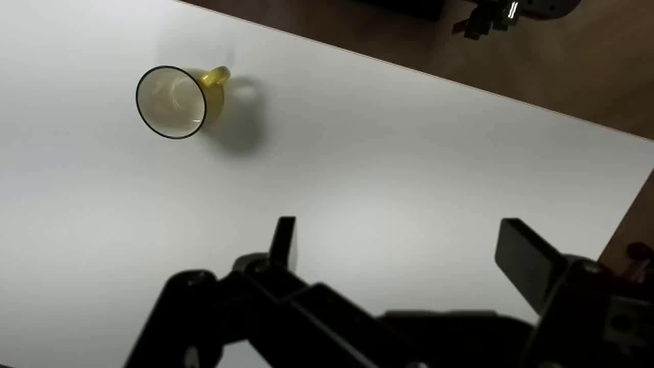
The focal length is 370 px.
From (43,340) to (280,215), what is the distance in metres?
0.598

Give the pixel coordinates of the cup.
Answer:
(173,102)

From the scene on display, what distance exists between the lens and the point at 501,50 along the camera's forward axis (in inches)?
48.29

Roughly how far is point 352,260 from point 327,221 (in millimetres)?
87

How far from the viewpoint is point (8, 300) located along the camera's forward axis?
29.75 inches

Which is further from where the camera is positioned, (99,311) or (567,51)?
(567,51)

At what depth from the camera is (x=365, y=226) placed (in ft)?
2.113

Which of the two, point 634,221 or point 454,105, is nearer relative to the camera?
point 454,105

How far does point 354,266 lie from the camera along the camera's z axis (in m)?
0.671

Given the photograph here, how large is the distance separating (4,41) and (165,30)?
0.859 ft

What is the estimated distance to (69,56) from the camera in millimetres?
585

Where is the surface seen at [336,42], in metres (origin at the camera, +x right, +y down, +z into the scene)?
(0.024, -0.483, 1.259)

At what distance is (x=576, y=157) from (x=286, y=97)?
458mm

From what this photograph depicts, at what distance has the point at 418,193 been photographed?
0.618 meters

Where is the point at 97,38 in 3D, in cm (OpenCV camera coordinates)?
(-35.3, -22.4, 57.2)

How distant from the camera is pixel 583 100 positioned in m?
1.259

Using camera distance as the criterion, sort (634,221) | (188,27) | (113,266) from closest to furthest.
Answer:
1. (188,27)
2. (113,266)
3. (634,221)

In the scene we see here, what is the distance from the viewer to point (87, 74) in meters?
0.592
